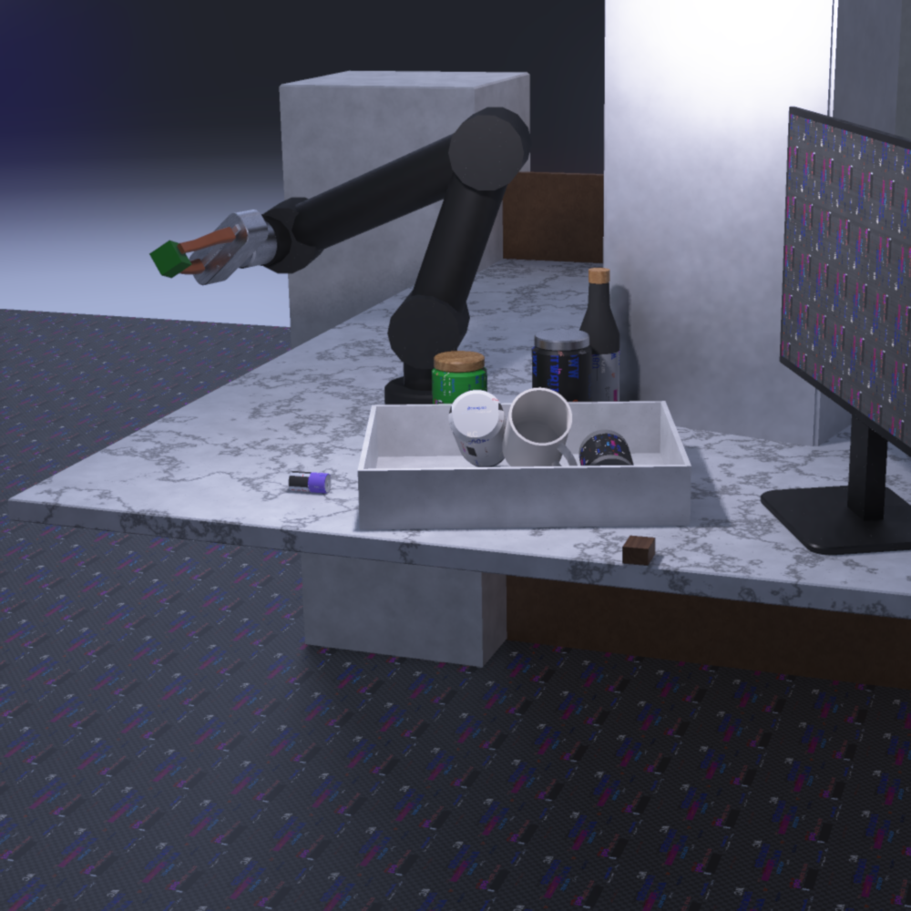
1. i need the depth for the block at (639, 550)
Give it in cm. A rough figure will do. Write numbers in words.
one hundred ninety-seven centimetres
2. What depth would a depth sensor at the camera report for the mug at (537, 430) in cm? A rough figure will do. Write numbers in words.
two hundred twenty-one centimetres
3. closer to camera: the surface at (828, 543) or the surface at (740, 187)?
the surface at (828, 543)
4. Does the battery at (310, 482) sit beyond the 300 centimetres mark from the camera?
no
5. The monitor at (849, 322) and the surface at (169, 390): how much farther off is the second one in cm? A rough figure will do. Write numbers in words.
four hundred thirty-two centimetres
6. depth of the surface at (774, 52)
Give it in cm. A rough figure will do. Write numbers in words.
two hundred thirty centimetres
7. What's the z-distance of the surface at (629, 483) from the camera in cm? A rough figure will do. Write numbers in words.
two hundred nine centimetres
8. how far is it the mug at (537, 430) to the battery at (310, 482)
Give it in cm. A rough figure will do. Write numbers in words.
thirty centimetres
